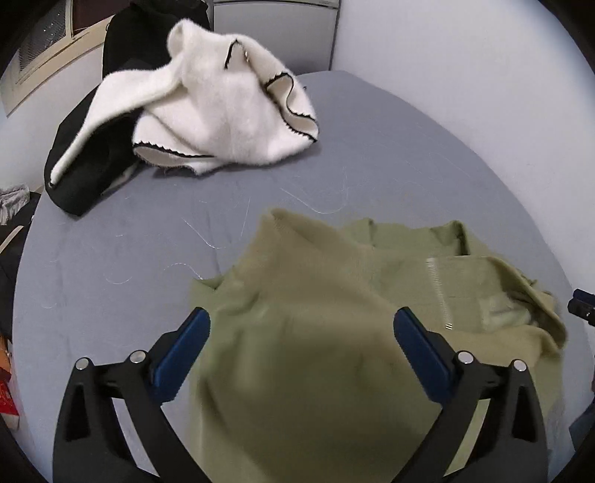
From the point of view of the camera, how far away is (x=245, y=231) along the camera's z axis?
26.2 cm

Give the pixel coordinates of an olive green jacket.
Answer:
(335, 316)

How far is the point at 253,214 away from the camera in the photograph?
278 millimetres

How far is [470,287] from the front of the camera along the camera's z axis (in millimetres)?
219

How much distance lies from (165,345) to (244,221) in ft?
0.688

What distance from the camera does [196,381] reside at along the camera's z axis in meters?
0.153

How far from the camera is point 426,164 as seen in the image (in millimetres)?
383

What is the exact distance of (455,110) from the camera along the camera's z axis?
44.3cm

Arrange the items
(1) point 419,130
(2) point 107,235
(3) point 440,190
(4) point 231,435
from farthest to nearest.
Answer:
1. (1) point 419,130
2. (3) point 440,190
3. (2) point 107,235
4. (4) point 231,435

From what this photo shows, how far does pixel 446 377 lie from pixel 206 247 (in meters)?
0.250

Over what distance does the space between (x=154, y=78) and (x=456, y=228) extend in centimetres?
51.2

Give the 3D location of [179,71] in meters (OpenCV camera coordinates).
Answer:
(-0.163, -0.241, 0.212)

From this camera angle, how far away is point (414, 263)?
0.230m

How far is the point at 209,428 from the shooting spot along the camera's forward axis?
0.129 m

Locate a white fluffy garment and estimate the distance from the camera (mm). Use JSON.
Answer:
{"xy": [224, 107], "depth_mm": 245}

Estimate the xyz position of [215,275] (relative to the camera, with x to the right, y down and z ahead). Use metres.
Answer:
(-0.086, 0.031, 0.225)

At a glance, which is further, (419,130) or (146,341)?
(419,130)

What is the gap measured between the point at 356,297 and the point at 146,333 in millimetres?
211

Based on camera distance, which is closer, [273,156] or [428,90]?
[273,156]
